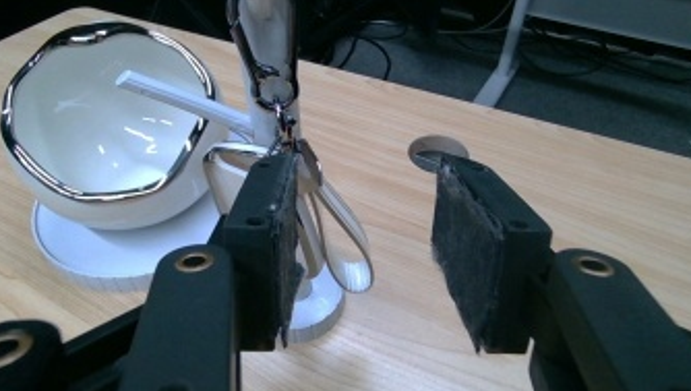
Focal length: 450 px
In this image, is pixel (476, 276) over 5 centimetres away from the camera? Yep
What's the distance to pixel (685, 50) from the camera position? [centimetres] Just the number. 164.8
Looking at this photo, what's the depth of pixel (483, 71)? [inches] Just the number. 65.7
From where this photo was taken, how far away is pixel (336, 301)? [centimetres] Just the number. 26.3
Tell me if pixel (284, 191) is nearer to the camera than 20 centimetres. Yep
